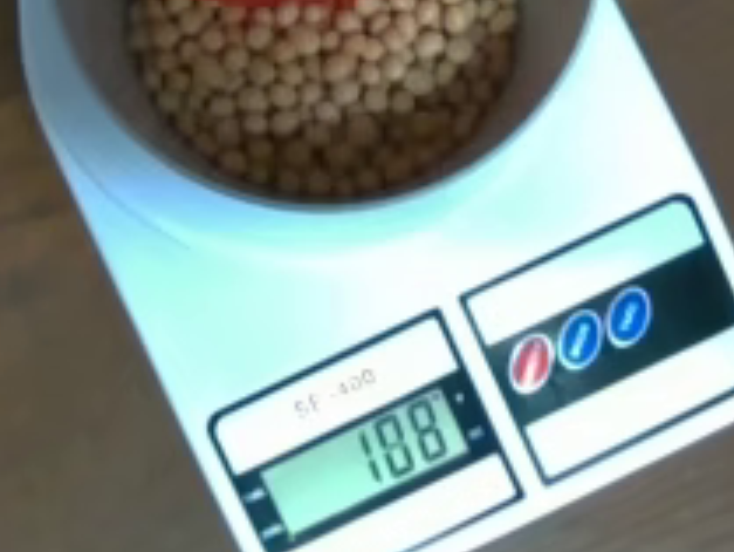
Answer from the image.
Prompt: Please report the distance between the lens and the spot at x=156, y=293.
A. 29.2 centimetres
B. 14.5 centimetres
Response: A. 29.2 centimetres

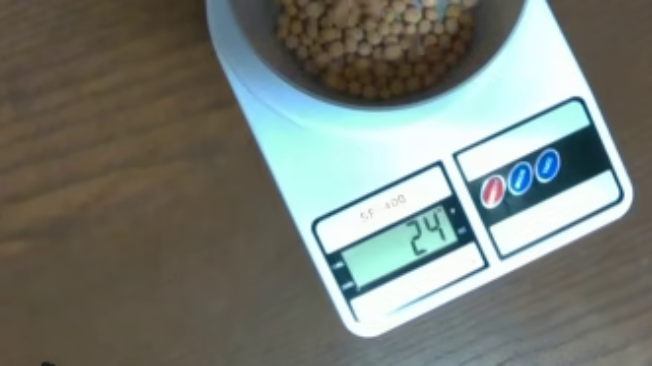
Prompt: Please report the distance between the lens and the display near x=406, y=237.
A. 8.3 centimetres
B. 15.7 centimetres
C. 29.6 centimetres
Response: C. 29.6 centimetres

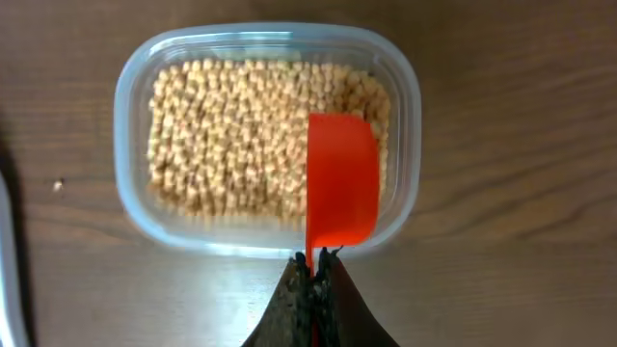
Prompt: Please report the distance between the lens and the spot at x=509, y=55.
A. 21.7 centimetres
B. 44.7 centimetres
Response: A. 21.7 centimetres

